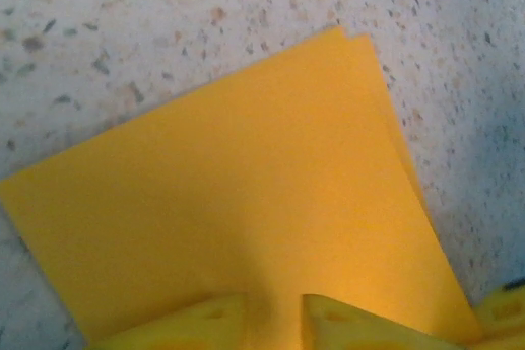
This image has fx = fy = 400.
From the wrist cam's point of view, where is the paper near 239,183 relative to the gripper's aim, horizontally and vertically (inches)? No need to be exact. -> Left by 0 inches and up by 1 inch
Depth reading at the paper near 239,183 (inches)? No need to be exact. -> Roughly 4 inches
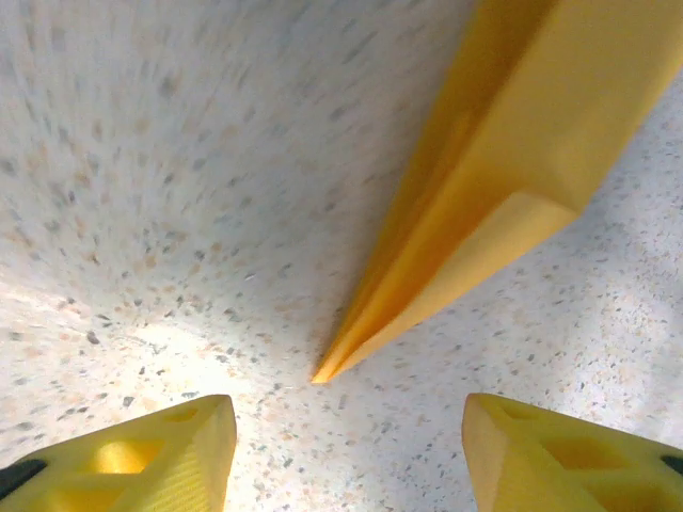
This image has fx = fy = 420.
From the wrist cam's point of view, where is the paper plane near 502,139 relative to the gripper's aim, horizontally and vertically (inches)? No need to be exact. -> Right by 2 inches and up by 2 inches
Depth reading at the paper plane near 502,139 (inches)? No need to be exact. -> Roughly 6 inches
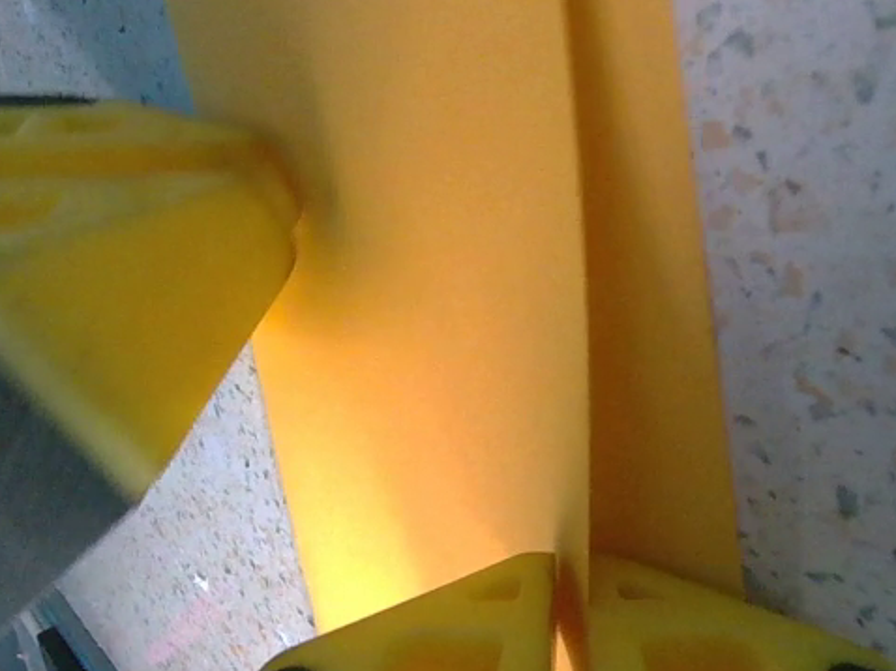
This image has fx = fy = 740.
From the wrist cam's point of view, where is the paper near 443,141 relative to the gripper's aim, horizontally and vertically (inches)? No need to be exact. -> Left by 1 inch and up by 2 inches
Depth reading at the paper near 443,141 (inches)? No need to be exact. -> Roughly 4 inches
